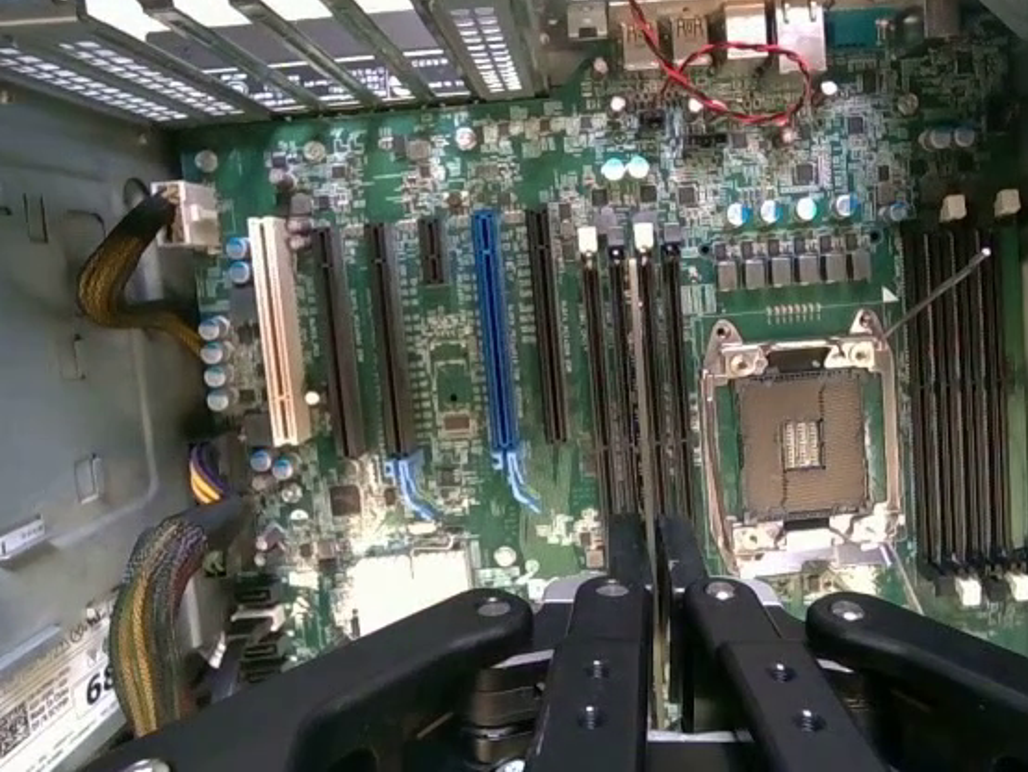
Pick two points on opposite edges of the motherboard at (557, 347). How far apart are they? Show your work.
Real size ≈ 32.3 cm
Edge pixels: (204, 363), (1020, 328)
Size in pixels = √((1020 − 204)² + (363 − 328)²) = 817 px
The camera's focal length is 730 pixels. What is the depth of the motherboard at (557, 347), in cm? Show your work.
Depth = focal length × real size ÷ size in pixels = 730 × 32.3 ÷ 817 = 28.9 cm
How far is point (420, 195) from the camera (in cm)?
28.5
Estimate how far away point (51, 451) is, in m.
0.216
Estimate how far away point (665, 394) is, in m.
0.288
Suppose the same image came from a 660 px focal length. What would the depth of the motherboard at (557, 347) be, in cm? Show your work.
Depth = focal length × real size ÷ size in pixels = 660 × 32.3 ÷ 817 = 26.1 cm
